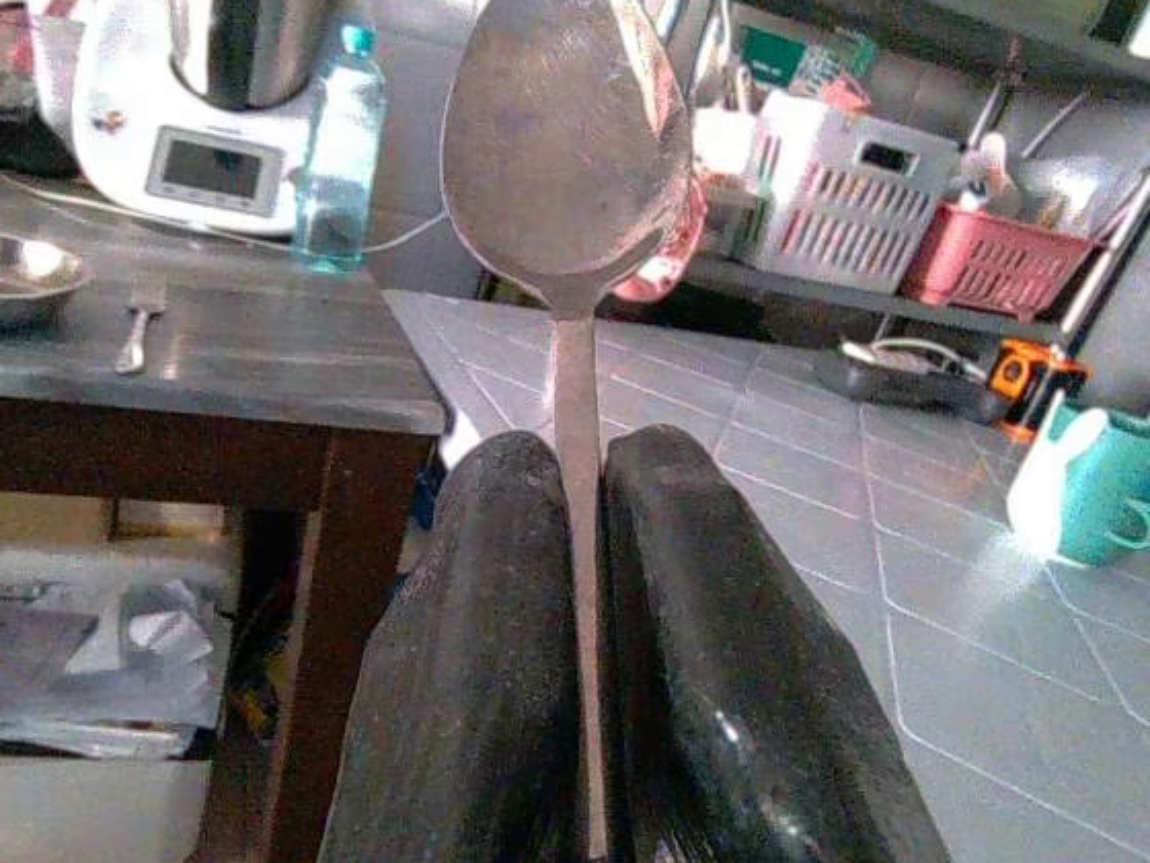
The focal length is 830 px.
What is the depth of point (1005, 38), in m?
1.007
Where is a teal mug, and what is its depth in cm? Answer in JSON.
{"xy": [1093, 488], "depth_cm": 53.2}
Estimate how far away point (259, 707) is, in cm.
117.0
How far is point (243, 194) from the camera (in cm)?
85.1
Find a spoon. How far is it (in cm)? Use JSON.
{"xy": [567, 116], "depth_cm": 12.9}
